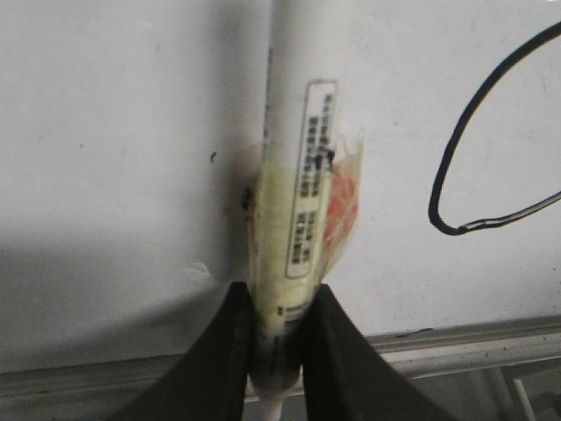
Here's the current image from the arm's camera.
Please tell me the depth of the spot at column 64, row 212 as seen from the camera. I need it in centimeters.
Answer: roughly 11.3 centimeters
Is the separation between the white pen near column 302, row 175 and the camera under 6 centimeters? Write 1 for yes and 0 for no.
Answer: 0
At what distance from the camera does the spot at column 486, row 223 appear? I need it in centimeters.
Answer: roughly 15.1 centimeters
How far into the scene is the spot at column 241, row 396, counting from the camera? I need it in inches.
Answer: roughly 3.0 inches
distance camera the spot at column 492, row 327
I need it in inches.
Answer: roughly 7.1 inches
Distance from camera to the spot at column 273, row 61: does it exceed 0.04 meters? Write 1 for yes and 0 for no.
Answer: 1
